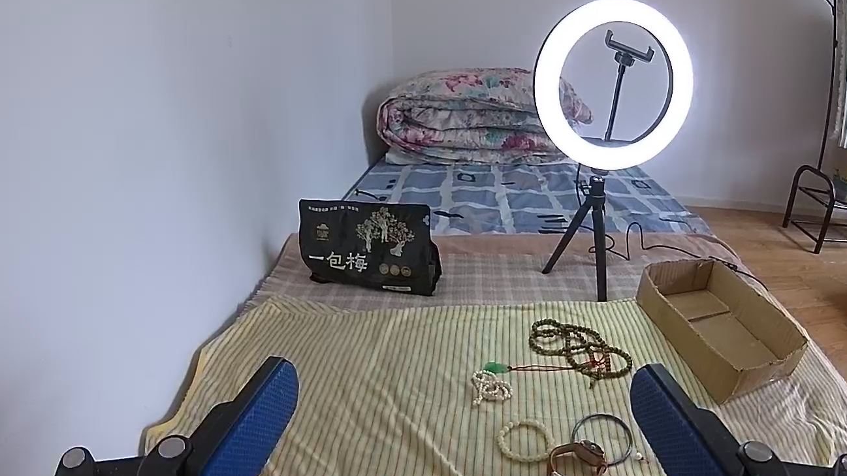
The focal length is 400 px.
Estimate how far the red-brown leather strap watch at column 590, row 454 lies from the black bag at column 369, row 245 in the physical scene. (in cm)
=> Roughly 44.9 centimeters.
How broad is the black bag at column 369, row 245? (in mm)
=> Roughly 139 millimeters.
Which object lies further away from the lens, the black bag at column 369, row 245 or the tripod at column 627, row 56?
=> The black bag is farther.
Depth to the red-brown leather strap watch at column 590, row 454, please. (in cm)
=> The depth is 35.8 centimeters.
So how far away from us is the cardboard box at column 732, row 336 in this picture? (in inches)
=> It's roughly 20.0 inches from the lens.
